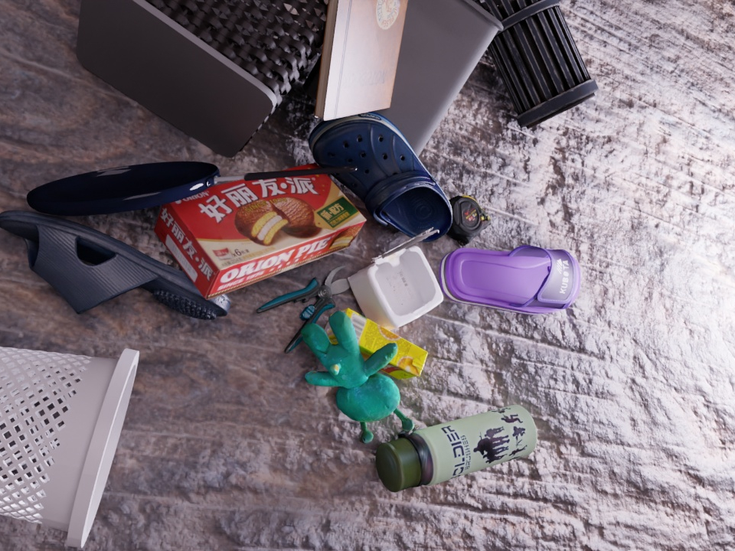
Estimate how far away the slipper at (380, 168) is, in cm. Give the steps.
Edges: (322, 121), (441, 236)
True size across the line of sight ≈ 22.6 cm
Size in the image = √((441 - 322)² + (236 - 121)²) = 165 px
Focal length ≈ 700 px
Depth = focal length × true size / size in the image = 700 × 22.6 / 165 = 95.9 cm
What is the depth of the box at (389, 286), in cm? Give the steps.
Edges: (346, 279), (437, 230)
True size across the line of sight ≈ 14.0 cm
Size in the image = √((437 - 346)² + (279 - 230)²) = 103 px
Depth = focal length × true size / size in the image = 700 × 14.0 / 103 = 95.1 cm
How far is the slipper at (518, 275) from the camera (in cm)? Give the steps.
Edges: (439, 279), (581, 279)
True size across the line of sight ≈ 22.0 cm
Size in the image = 581 - 439 = 142 px
Depth = focal length × true size / size in the image = 700 × 22.0 / 142 = 108.5 cm
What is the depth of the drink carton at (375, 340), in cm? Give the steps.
Edges: (343, 310), (427, 357)
True size across the line of sight ≈ 13.0 cm
Size in the image = √((427 - 343)² + (357 - 310)²) = 96 px
Depth = focal length × true size / size in the image = 700 × 13.0 / 96 = 94.8 cm
